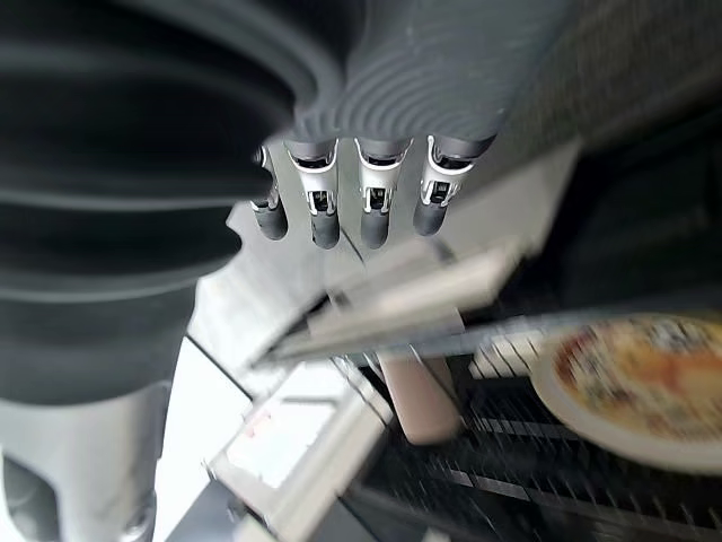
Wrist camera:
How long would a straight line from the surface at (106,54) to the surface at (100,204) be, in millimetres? About 17 millimetres apart.
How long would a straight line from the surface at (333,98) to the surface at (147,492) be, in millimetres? About 110 millimetres apart.
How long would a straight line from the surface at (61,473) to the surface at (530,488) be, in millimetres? About 442 millimetres apart.
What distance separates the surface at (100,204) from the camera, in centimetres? About 4 centimetres from the camera.
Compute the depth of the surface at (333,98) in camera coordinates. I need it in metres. It's 0.07 metres away.
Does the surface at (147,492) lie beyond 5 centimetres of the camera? yes
